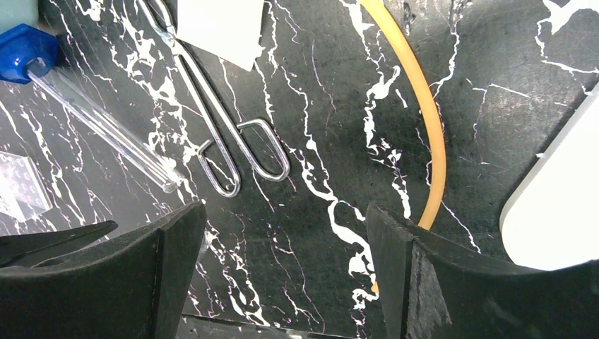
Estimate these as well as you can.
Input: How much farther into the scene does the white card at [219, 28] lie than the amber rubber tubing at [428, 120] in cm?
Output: ~3.0 cm
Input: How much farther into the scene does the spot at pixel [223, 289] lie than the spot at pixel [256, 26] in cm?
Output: ~13.4 cm
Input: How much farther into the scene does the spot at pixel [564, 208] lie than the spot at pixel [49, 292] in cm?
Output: ~8.8 cm
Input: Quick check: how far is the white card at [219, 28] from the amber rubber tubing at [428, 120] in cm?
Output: ~13.7 cm
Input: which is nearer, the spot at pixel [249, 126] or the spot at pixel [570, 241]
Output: the spot at pixel [570, 241]
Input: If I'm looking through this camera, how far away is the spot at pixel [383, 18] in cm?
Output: ~15.1 cm
